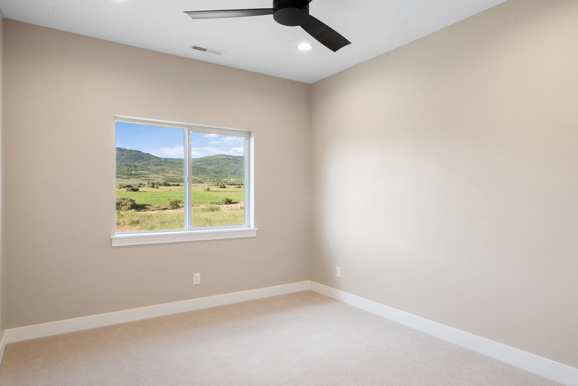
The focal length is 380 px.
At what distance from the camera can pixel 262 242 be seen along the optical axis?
4.45 meters

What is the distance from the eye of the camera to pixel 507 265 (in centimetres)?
264

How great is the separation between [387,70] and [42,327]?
3891mm

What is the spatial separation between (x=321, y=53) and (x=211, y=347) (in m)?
2.89

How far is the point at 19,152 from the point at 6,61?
28.6 inches

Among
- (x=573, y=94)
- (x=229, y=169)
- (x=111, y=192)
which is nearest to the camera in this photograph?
(x=573, y=94)

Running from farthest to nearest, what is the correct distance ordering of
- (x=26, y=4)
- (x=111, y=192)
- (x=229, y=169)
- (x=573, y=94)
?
(x=229, y=169)
(x=111, y=192)
(x=26, y=4)
(x=573, y=94)

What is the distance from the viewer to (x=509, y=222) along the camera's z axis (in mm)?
2645

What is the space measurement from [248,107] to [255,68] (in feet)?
1.42

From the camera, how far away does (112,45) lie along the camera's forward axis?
12.0 feet

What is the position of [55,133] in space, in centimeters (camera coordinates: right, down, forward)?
(-200, -51, 342)

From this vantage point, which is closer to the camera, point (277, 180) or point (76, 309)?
point (76, 309)

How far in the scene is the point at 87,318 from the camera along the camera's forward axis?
348 cm

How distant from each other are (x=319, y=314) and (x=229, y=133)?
2275 millimetres

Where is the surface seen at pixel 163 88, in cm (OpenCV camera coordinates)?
(-124, -103, 390)

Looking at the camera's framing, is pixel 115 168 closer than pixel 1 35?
No

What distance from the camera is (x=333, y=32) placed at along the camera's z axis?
254 centimetres

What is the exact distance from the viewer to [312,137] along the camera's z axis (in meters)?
4.79

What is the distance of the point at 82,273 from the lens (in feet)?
11.5

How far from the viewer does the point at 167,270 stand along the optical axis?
3.88 m

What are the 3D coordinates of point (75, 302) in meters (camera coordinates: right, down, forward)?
(-1.89, 0.98, 3.45)

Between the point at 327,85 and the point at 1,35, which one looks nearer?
the point at 1,35

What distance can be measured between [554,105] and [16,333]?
446 centimetres
